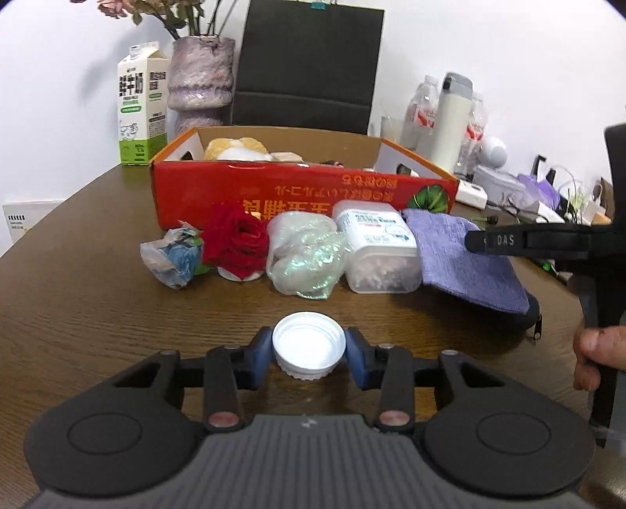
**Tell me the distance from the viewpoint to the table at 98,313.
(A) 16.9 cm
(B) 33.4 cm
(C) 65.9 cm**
A

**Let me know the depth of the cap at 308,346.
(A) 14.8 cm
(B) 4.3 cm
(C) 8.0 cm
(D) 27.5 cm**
A

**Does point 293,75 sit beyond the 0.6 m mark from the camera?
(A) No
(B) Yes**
A

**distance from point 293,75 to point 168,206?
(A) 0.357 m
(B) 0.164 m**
A

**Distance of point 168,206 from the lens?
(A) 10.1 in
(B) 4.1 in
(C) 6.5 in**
A

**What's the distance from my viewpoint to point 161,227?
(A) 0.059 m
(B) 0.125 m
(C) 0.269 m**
C

